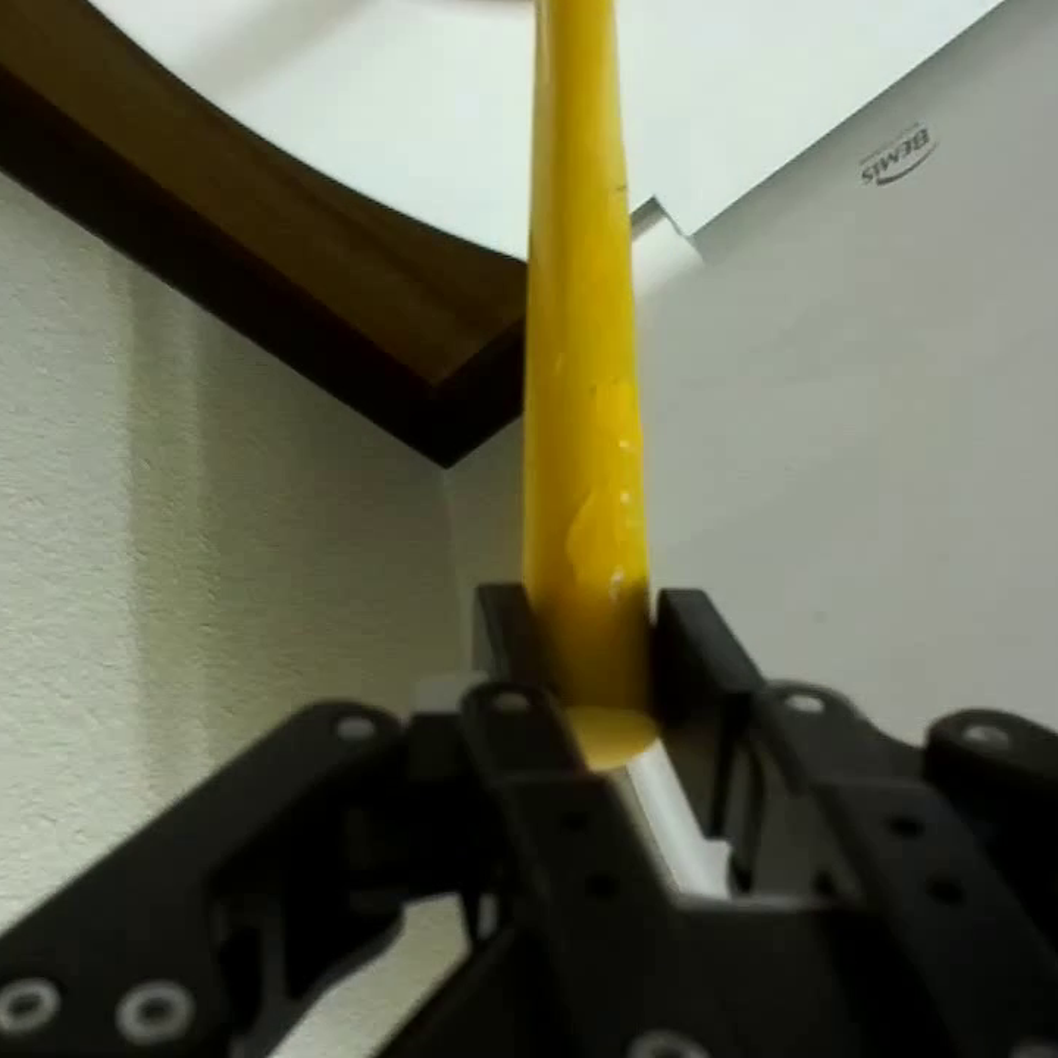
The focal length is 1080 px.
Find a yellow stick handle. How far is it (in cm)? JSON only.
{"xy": [588, 553], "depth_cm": 16.9}
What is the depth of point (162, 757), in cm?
62.0
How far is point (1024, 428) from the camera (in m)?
0.36
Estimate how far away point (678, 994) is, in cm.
7.4
